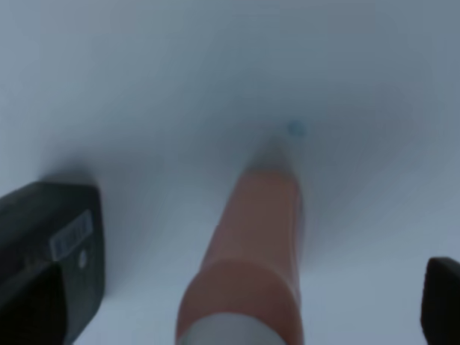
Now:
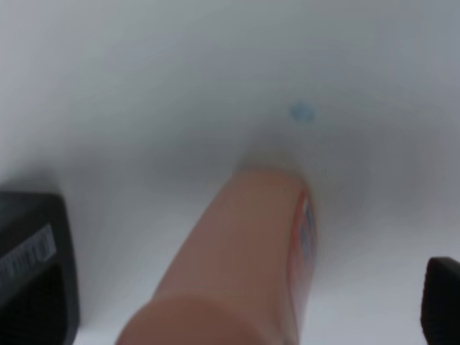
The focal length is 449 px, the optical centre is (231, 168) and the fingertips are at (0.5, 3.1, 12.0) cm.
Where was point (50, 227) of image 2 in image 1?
[89, 212]
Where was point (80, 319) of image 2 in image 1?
[105, 289]
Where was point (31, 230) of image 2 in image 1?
[77, 213]
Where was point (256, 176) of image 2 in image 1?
[260, 175]
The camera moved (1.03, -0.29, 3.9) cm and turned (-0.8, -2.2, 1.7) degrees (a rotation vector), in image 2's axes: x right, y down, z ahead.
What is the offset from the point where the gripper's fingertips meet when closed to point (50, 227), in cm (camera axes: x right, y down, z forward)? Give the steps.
Same point in image 1: (89, 212)
Lens distortion: small
Corrected for the turn = (89, 212) rotated by (0.8, 2.2, -1.7) degrees = (109, 209)
Parallax in x = 109 - 50 = 59 px
Pixels from centre = 109 - 231 = -122 px
Depth = (focal length × move right - pixels from centre × move ahead) / parallax = (449 × 1.03 - (-122) × 3.9) / 59 = (462.47 - (-475.8)) / 59 = 938.27 / 59 = 15.9 cm
Right of the camera = (x - centre x) × depth / focal length = (50 - 231) × 15.9 / 449 = -6.4 cm
Down from the camera = (y - centre y) × depth / focal length = (227 - 168) × 15.9 / 449 = 2.1 cm
From the fingertips = (right, down, depth) - fingertips = (-6.4, 2.1, 15.9) - (0.5, 3.1, 12.0) = (-6.9, -1.0, 3.9) cm
Between the fingers? no
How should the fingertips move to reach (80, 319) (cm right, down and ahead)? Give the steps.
Same point in image 1: (105, 289)
Lens distortion: small
Corrected for the turn = (105, 289) rotated by (0.8, 2.2, -1.7) degrees = (127, 285)
Parallax in x = 127 - 80 = 47 px
Pixels from centre = 127 - 231 = -104 px
Depth = (focal length × move right - pixels from centre × move ahead) / parallax = (449 × 1.03 - (-104) × 3.9) / 47 = (462.47 - (-405.6)) / 47 = 868.07 / 47 = 18.5 cm
Right of the camera ≈ -6.1 cm
Down from the camera ≈ 6.1 cm
From the fingertips = (right, down, depth) - fingertips = (-6.1, 6.1, 18.5) - (0.5, 3.1, 12.0) = (-6.6, 3.0, 6.5) cm
Between the fingers? no
